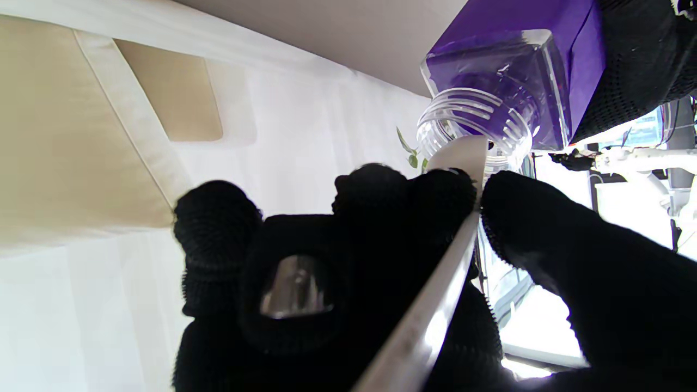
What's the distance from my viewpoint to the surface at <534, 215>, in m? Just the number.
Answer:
0.091
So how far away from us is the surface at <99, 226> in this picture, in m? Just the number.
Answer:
0.279
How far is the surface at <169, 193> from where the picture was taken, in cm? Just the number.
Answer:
33.1
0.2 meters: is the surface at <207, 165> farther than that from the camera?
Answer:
yes
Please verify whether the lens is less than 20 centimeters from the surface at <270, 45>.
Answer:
no
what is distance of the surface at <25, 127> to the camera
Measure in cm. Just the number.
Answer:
25.2
